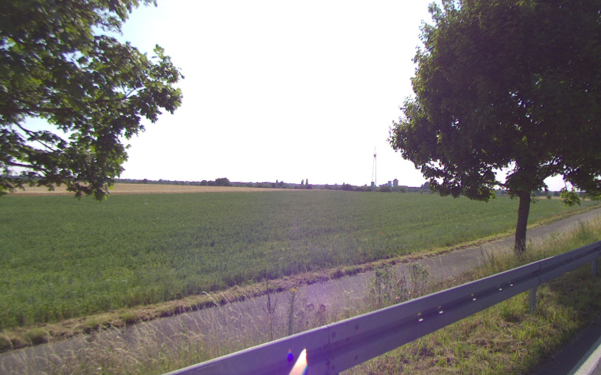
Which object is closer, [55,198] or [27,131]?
[27,131]

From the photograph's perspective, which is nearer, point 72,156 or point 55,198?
point 72,156

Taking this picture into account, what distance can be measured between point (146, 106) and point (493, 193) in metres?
13.4

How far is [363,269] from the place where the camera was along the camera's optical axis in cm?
1503

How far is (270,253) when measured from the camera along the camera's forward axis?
55.1ft

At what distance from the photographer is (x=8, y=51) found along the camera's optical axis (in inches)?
89.8

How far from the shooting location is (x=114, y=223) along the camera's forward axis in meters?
26.8

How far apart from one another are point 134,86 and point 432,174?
1215 centimetres

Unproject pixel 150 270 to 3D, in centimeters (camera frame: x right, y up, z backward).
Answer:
(-506, -270, -1279)

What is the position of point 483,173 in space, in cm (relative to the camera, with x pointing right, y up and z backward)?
(692, 49, -1470)

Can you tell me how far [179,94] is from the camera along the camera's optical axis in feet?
13.3

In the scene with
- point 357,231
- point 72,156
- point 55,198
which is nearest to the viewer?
point 72,156

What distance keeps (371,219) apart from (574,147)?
21.6m

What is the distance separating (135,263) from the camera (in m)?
14.1

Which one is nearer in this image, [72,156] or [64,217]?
[72,156]

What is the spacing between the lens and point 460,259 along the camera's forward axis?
17377 mm

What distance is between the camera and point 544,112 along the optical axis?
999cm

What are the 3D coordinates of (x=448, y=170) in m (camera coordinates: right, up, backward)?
(5.84, 0.64, -15.30)

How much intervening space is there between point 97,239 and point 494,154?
17752 millimetres

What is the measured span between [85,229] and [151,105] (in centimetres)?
2238

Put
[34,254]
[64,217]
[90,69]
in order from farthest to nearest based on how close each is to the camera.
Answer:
[64,217]
[34,254]
[90,69]

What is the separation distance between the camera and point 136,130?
13.8 feet

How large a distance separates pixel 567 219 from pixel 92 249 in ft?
141
